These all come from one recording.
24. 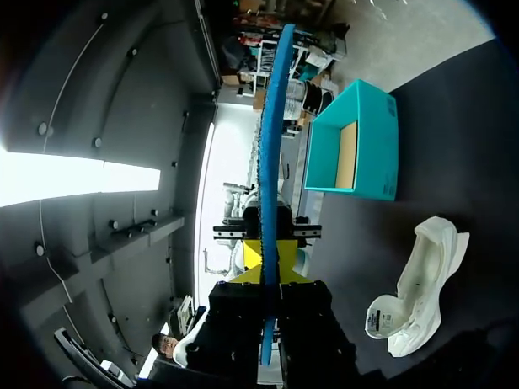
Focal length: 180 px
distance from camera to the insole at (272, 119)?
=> 7.2 cm.
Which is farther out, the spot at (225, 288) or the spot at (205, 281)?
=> The spot at (205, 281).
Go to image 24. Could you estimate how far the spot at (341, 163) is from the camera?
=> 66.3 cm.
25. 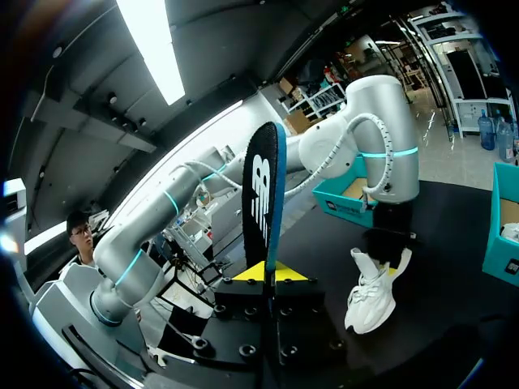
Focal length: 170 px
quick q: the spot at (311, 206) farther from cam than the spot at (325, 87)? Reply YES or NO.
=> NO.
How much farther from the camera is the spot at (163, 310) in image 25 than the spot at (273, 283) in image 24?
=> 71.9 cm.
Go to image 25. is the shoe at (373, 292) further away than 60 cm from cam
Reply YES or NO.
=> NO.
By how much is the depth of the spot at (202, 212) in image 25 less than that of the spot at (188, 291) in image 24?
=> 69.4 cm.
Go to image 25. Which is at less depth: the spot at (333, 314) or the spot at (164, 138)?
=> The spot at (333, 314).
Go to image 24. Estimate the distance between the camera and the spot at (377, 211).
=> 41.4 cm.
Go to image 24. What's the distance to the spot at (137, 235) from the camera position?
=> 258.4 cm.
